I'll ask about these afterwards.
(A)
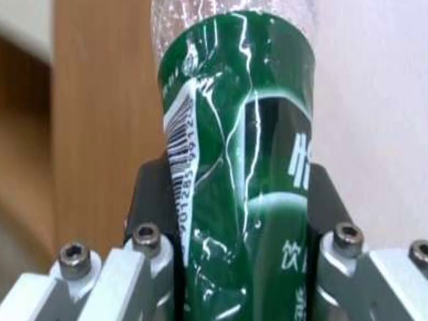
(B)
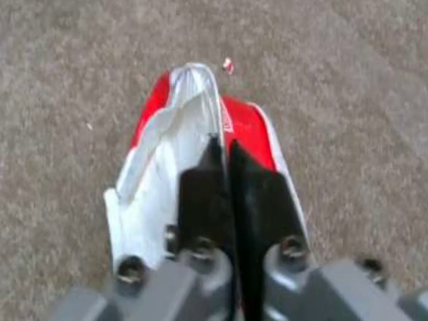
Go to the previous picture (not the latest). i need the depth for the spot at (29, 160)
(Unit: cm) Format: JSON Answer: {"answer_cm": 66.5}
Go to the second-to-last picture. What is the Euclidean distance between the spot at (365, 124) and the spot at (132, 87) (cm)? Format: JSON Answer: {"answer_cm": 35.1}
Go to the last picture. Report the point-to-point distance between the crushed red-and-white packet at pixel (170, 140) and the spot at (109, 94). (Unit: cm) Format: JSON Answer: {"answer_cm": 7.3}
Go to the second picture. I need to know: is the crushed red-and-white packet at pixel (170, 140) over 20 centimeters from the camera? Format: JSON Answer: {"answer": false}
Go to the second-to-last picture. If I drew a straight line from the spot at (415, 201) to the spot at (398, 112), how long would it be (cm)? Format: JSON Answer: {"answer_cm": 10.1}
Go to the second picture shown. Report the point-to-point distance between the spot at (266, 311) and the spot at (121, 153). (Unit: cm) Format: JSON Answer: {"answer_cm": 12.5}
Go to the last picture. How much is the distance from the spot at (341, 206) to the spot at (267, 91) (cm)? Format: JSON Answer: {"answer_cm": 7.4}
